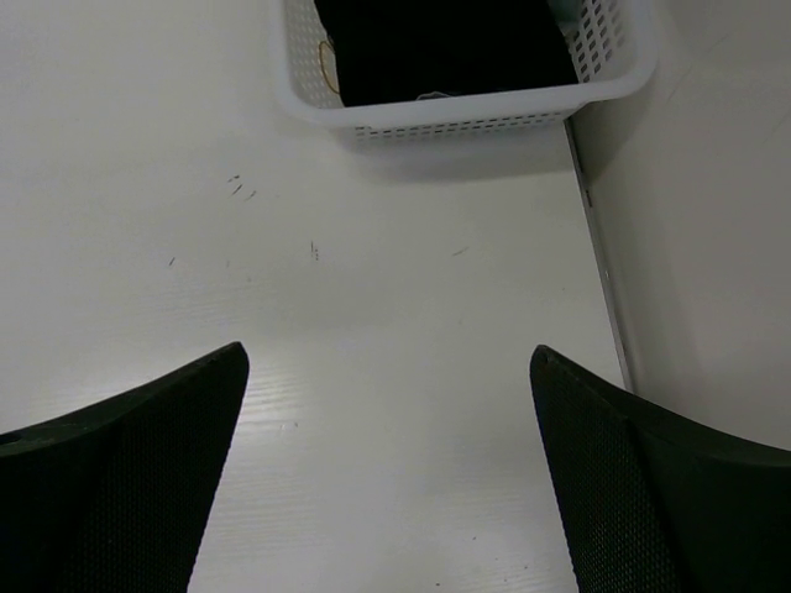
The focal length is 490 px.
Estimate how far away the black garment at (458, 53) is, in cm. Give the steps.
Real size ≈ 18.8 cm
Edge pixels: (335, 53), (567, 53)
Size in pixels = 567 − 335 = 232 px
Distance from the camera = focal length × real size ÷ size in pixels = 490 × 18.8 ÷ 232 = 39.7 cm
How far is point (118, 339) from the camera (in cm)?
38.3
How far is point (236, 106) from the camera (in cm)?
43.3
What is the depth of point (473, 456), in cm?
36.5
